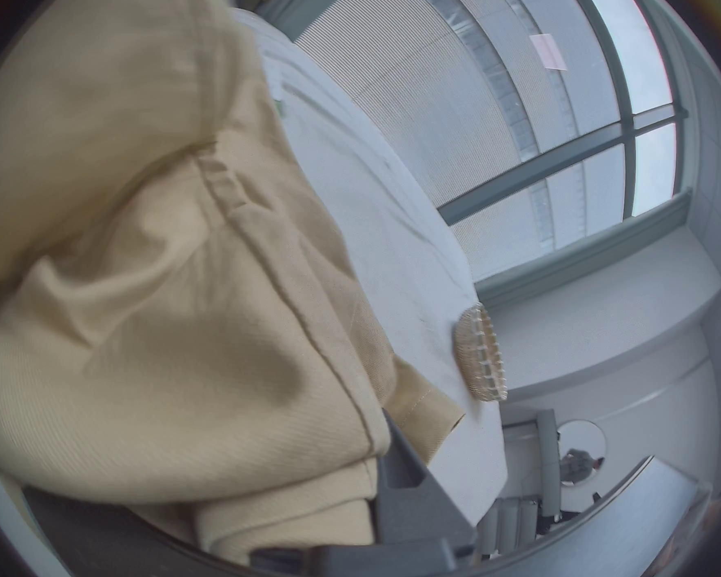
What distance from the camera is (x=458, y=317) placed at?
0.602 metres

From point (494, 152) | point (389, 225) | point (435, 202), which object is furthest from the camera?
point (435, 202)

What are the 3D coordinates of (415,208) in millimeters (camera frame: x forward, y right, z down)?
(681, 185, -270)

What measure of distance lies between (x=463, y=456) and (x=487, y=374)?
6.95 inches

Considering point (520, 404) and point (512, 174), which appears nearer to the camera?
point (512, 174)

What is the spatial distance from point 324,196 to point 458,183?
127.5 centimetres

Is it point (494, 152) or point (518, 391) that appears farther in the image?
point (518, 391)

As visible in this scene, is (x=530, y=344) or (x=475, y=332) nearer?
(x=475, y=332)

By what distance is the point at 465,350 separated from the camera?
44.1cm

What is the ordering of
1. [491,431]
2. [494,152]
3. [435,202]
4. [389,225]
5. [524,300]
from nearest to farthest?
[389,225], [491,431], [494,152], [435,202], [524,300]

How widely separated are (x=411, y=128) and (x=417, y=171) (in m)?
0.263

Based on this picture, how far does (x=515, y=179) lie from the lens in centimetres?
104.8

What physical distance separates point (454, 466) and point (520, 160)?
1576mm

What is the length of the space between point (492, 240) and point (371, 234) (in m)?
1.437

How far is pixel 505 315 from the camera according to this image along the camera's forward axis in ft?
5.569

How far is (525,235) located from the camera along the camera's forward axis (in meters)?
1.308

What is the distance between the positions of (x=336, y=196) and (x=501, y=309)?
1.987 m

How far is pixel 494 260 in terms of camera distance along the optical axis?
1530 millimetres

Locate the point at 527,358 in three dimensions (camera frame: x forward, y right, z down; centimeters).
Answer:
(142.1, 139.4, 56.2)

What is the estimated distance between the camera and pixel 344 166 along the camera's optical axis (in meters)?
0.371

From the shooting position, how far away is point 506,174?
43.00 inches

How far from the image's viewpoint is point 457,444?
31.5 centimetres

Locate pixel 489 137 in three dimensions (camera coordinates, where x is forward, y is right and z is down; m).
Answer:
(0.952, 0.746, -0.874)
